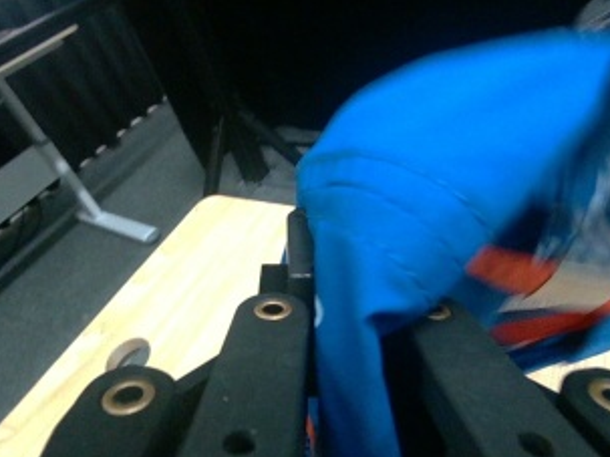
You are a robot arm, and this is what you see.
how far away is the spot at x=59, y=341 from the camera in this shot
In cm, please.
Estimated at 134.8 cm.
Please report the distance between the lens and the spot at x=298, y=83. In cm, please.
157.8 cm.
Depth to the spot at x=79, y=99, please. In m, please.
The spot at x=79, y=99 sits about 2.085 m away.
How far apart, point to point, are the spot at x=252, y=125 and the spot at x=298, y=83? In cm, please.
About 23.7 cm, straight-line.
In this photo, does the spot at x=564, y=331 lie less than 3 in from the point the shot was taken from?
No.
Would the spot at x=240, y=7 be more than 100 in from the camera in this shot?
No.
